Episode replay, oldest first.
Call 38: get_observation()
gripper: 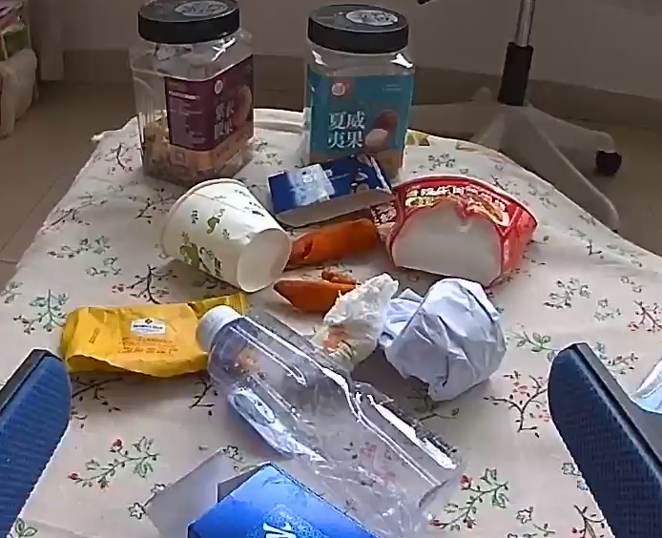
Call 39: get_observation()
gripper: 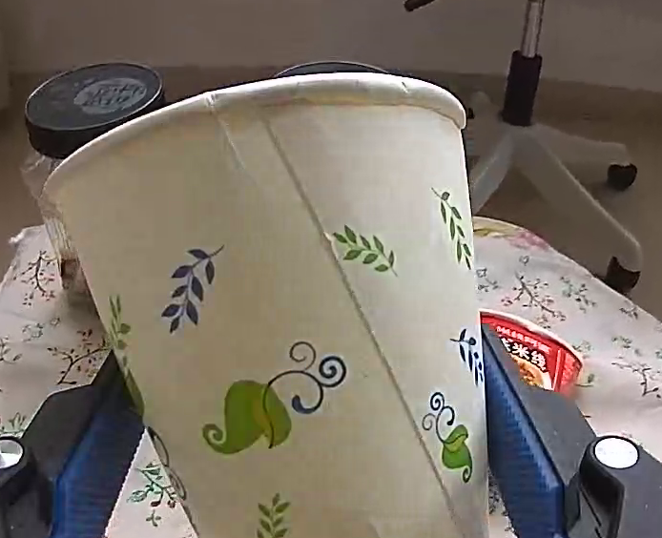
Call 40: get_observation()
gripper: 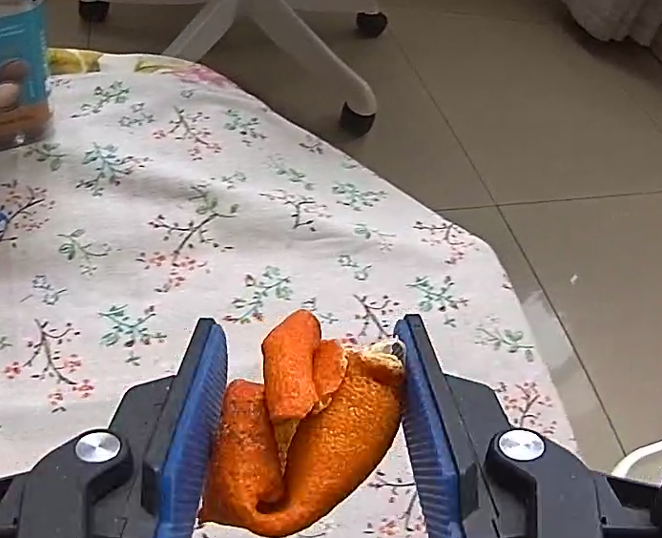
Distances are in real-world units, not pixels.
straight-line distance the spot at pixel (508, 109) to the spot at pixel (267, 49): 18.3 inches
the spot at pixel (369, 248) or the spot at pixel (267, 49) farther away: the spot at pixel (267, 49)
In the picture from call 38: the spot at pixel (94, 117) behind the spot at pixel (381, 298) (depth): 35.0 inches
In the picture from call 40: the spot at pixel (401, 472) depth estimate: 12.5 inches
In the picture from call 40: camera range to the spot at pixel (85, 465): 2.9 inches
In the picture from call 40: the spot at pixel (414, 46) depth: 43.8 inches
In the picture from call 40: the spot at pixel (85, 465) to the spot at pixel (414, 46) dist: 45.7 inches
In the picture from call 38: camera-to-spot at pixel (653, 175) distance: 47.5 inches
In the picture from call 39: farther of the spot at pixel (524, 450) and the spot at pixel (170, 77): the spot at pixel (170, 77)
